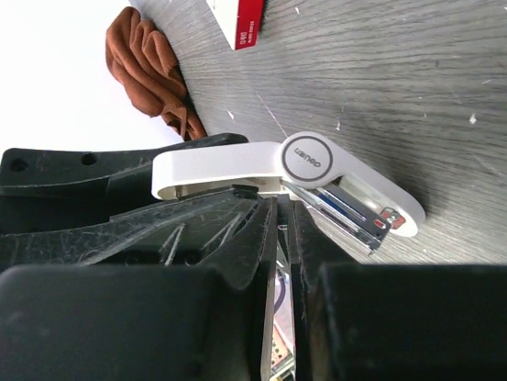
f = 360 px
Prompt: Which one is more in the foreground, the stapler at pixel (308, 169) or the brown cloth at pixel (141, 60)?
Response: stapler

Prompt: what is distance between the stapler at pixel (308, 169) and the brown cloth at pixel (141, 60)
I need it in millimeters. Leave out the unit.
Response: 394

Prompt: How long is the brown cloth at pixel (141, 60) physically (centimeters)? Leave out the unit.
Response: 16.4

